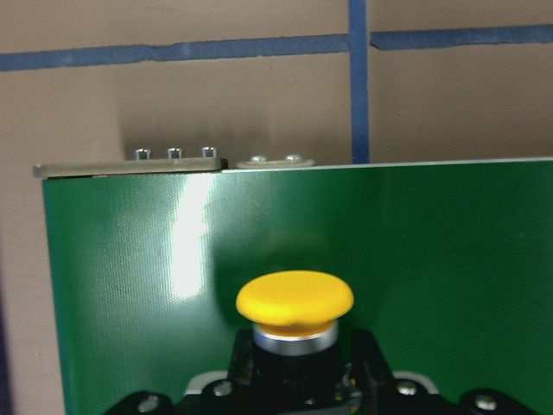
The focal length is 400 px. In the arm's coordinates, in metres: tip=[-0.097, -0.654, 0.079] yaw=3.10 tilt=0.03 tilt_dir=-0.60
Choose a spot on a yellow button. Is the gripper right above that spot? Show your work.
Yellow button: pixel (295, 299)
Spot straight below the gripper: (309, 352)
Offset right in the image ≈ -0.006 m
Offset up in the image ≈ 0.027 m
Image right, in the arm's axes = (cos(yaw), sin(yaw)) = (cos(3.10), sin(3.10)) = (-0.999, 0.042)
Image up, in the arm's axes = (-sin(yaw), cos(yaw)) = (-0.042, -0.999)
Move = offset right × image right + offset up × image up = -0.006 × (-0.999, 0.042) + 0.027 × (-0.042, -0.999) = (0.005, -0.027) m
New position = tip + move = (-0.097, -0.654) + (0.005, -0.027) = (-0.092, -0.681) m
Distance to move = √(0.005² + (-0.027)²) = 0.027 m
Lined up (within 0.02 m)? 0.027 ≥ 0.02, so no
